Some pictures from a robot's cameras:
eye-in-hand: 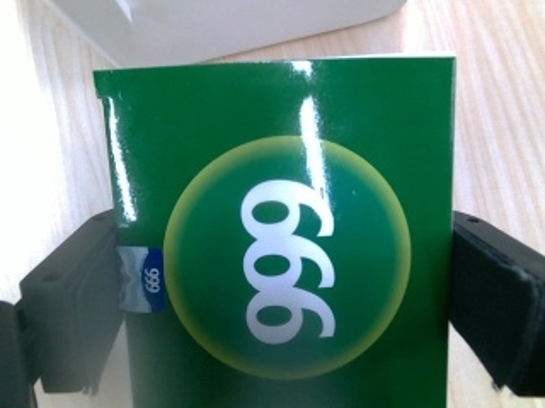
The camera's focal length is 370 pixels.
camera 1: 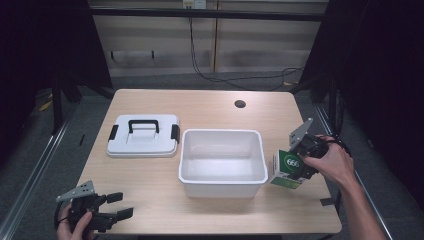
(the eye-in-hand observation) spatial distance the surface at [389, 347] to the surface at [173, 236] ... 5.5 cm
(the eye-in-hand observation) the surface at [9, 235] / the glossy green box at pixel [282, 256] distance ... 18.1 cm
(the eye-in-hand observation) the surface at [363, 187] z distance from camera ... 7.9 cm
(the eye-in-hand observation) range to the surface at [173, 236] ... 7.9 cm
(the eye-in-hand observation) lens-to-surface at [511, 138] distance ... 20.5 cm
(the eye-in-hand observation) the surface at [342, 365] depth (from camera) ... 8.5 cm
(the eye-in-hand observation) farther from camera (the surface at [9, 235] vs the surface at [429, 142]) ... the surface at [9, 235]
